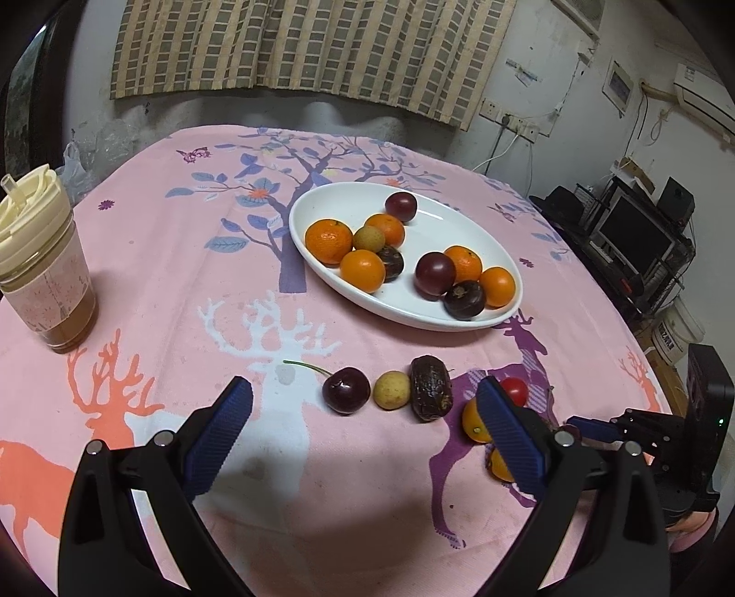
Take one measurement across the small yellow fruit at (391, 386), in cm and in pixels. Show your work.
Physical span ≈ 2.6 cm
Edge pixels: (391, 370), (391, 410)
Span in pixels = 410 − 370 = 40 px
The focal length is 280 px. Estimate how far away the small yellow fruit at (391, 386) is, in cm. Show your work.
Depth = focal length × physical span / span in pixels = 280 × 2.6 / 40 = 18.2 cm
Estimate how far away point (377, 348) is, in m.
0.210
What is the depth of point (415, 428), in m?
0.174
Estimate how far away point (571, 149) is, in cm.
101.2
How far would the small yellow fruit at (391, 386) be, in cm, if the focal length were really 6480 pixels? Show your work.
Depth = focal length × physical span / span in pixels = 6480 × 2.6 / 40 = 421.2 cm
